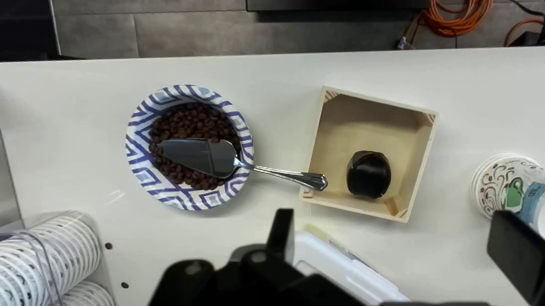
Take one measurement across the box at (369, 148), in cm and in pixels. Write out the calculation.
Physical size ≈ 14.4 cm
Edge pixels: (355, 212), (381, 100)
Size in pixels = sqrt((381 - 355)^2 + (212 - 100)^2) = 115 px
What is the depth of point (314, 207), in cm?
49.1
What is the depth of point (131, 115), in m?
0.461
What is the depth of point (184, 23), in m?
1.234
